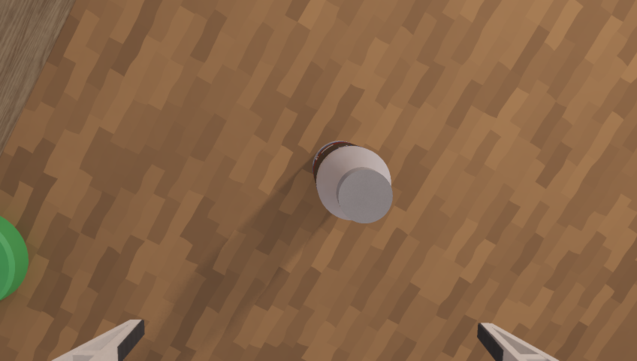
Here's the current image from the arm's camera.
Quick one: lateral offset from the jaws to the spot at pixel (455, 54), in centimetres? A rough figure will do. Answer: 13 cm to the right to line up with the spot at pixel (455, 54).
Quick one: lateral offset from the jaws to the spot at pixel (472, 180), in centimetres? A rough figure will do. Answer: 15 cm to the right to line up with the spot at pixel (472, 180).
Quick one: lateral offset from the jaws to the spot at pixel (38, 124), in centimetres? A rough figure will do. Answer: 24 cm to the left to line up with the spot at pixel (38, 124).
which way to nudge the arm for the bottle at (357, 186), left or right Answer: Right for the bottle at (357, 186).
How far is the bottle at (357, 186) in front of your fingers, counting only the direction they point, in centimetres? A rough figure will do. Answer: 10 cm along the approach axis.
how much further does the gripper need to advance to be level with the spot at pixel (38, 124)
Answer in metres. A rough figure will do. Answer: 0.24 m ahead.
